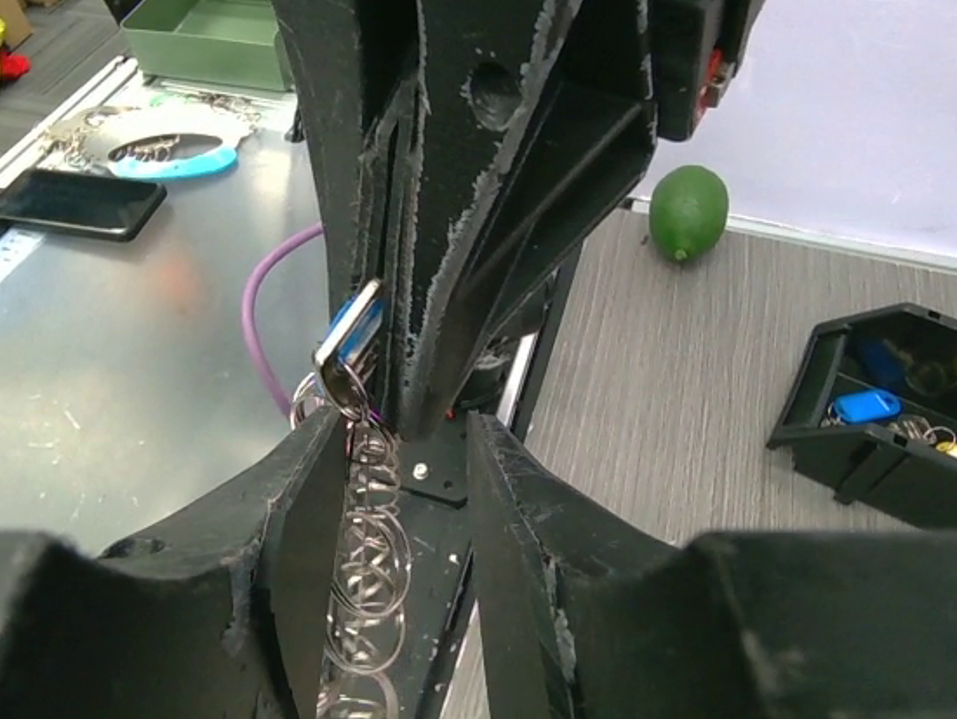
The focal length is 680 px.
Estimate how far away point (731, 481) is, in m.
0.456
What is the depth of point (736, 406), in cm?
49.2
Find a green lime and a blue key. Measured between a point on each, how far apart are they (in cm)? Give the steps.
Green lime: pixel (689, 195), depth ≈ 54.9 cm
Blue key: pixel (863, 406), depth ≈ 47.7 cm
Difference in the image plane ≈ 19.0 cm
Depth difference = 54.9 - 47.7 = 7.2 cm
Distance = √(difference in the image plane² + depth difference²) = √(19.0² + 7.2²) = 20.3 cm
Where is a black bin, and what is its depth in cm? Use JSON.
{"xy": [903, 349], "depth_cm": 46.3}
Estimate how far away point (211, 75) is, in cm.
77.9
